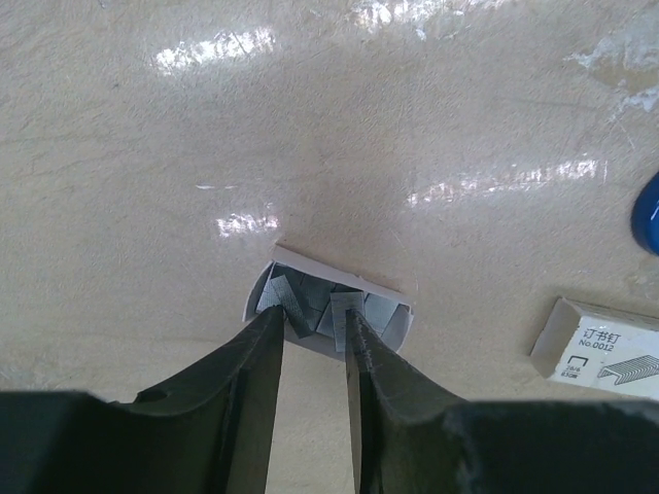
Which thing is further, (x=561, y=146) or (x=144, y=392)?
(x=561, y=146)

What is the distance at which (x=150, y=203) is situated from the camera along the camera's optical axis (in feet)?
0.495

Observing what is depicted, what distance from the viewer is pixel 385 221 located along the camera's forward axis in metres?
0.149

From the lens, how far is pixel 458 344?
0.169 m

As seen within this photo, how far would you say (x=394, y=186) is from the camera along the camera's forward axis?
0.144m

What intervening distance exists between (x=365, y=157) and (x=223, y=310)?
8.6cm

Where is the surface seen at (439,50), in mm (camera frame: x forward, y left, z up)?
(126, -33, 63)

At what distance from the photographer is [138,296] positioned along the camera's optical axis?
0.550 feet

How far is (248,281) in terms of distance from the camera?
0.162m

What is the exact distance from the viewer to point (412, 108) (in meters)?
0.133

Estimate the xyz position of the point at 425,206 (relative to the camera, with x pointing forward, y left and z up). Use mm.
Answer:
(146, -33, 16)

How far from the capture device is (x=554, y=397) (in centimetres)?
17.9

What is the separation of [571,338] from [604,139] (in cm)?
7.1

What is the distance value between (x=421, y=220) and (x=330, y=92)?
0.183ft

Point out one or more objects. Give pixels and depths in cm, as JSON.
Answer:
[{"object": "staple box", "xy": [604, 351], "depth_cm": 14.8}]

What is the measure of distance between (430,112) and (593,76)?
0.052 m

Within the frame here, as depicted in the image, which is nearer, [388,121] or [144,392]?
[144,392]

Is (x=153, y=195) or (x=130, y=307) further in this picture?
(x=130, y=307)
